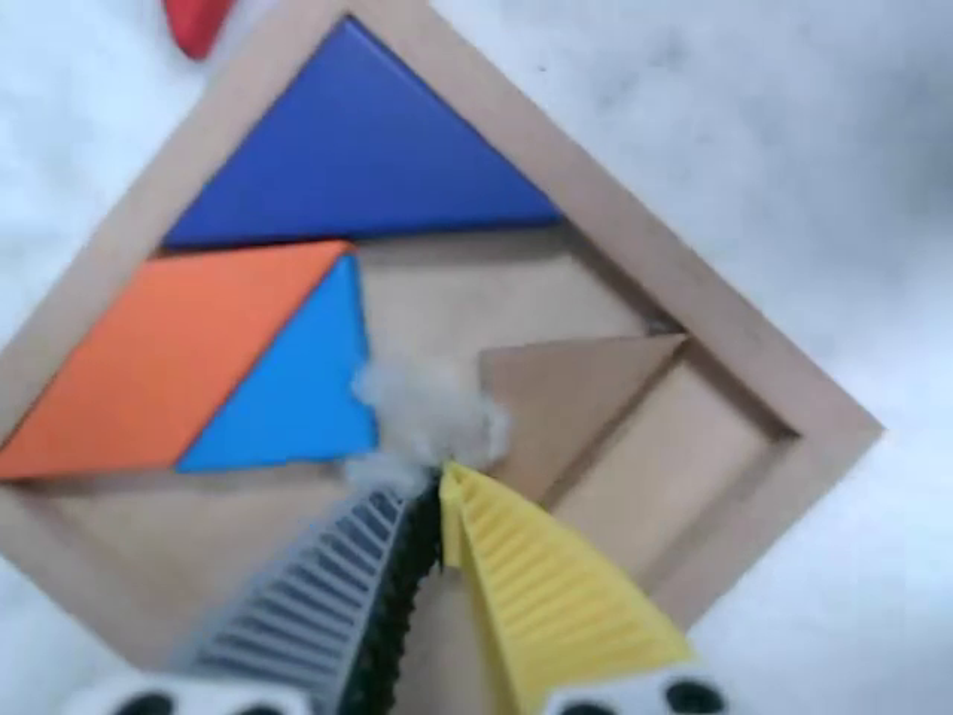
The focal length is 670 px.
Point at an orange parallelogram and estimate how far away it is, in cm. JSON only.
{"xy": [163, 365], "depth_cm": 11.4}
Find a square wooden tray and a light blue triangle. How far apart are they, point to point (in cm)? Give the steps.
Square wooden tray: at (716, 316), depth ≈ 11.1 cm
Light blue triangle: at (298, 386), depth ≈ 11.3 cm
Offset across the image ≈ 7.1 cm
Depth offset = 11.3 - 11.1 = 0.2 cm
Straight-line distance = sqrt(offset across the image^2 + depth offset^2) = sqrt(7.1^2 + 0.2^2) = 7.1 cm
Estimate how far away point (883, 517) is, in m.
0.121
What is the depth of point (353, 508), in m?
0.111
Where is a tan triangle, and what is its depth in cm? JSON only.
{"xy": [572, 395], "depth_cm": 12.0}
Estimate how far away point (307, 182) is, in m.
0.110
